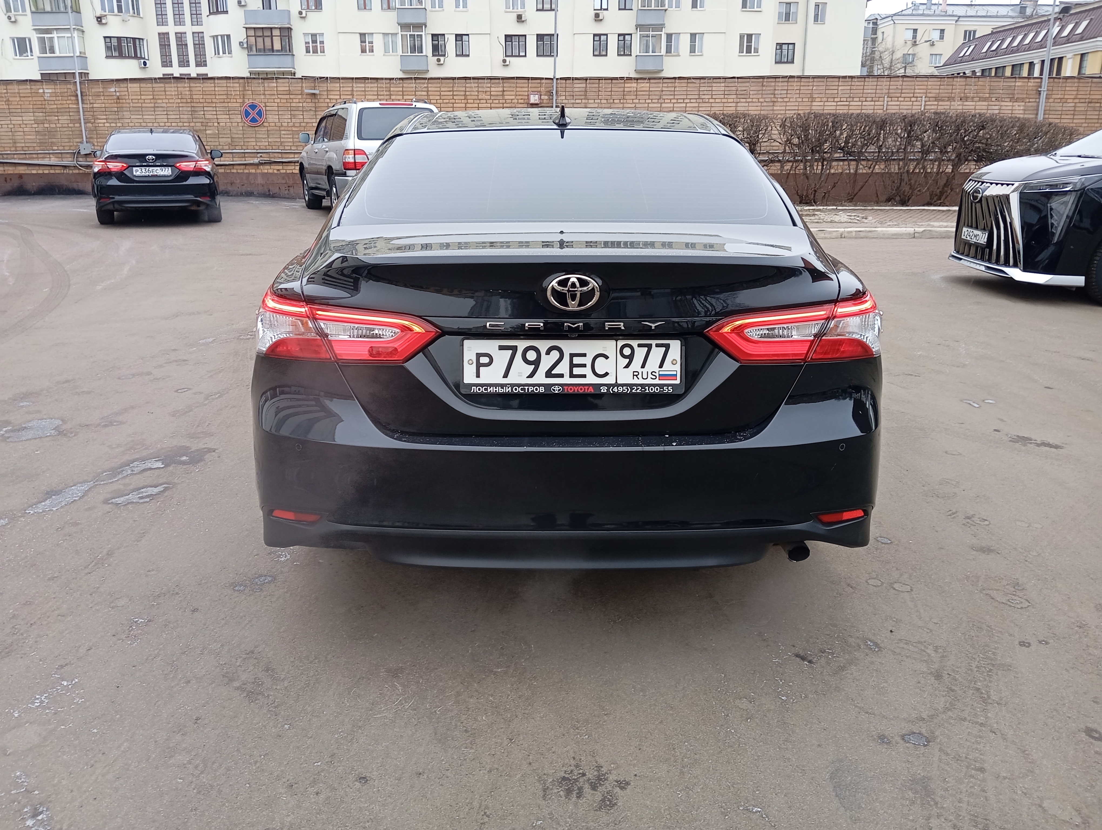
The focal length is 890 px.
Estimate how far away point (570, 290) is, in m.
2.050
